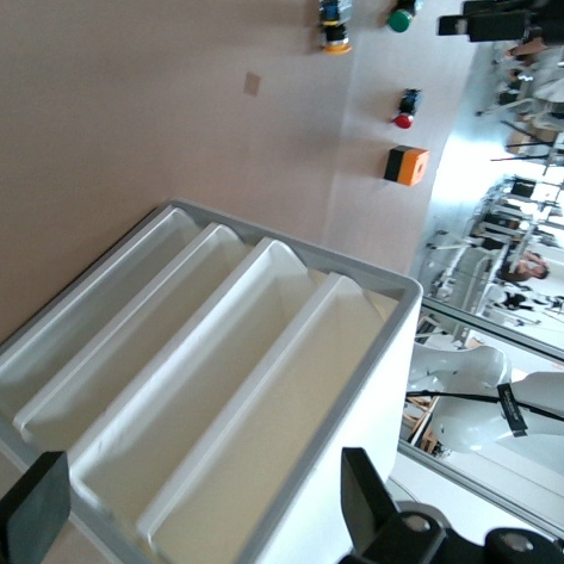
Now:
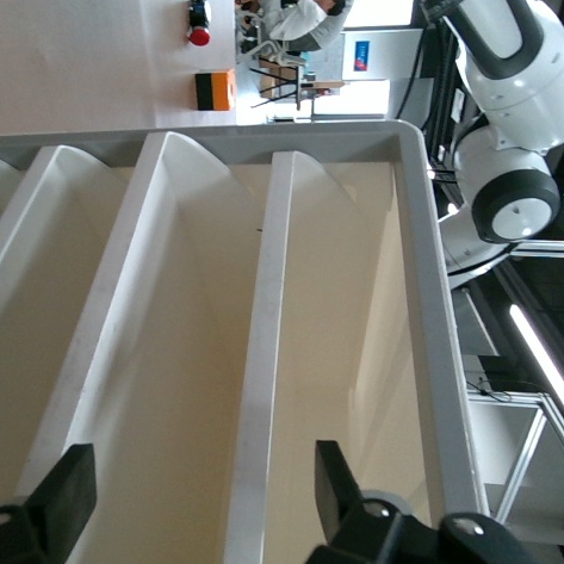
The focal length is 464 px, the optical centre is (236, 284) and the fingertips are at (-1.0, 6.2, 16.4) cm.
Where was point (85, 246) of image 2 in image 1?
[216, 281]
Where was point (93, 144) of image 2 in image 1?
[239, 228]
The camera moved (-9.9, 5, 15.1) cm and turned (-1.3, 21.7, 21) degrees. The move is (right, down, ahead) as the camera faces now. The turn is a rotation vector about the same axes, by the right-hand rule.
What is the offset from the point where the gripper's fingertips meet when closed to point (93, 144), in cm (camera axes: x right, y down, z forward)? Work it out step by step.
Match in image 1: (239, 228)
Lens distortion: small
Without the rotation = (239, 228) rotated by (1.3, -21.7, -21) degrees = (34, 249)
Parallax in y = 249 - 144 = 105 px
Pixels from centre = 249 - 284 = -35 px
Depth = (focal length * move down - pixels from centre * move ahead) / parallax = (464 * 5 - (-35) * 15.1) / 105 = (2320 - (-528.5)) / 105 = 2848.5 / 105 = 27.1 cm
Right of the camera = (x - centre x) * depth / focal length = (93 - 236) * 27.1 / 464 = -8.4 cm
Down from the camera = (y - centre y) * depth / focal length = (144 - 284) * 27.1 / 464 = -8.2 cm
From the fingertips = (right, down, depth) - fingertips = (-8.4, -8.2, 27.1) - (-1.0, 6.2, 16.4) = (-7.4, -14.4, 10.7) cm
Between the fingers? no
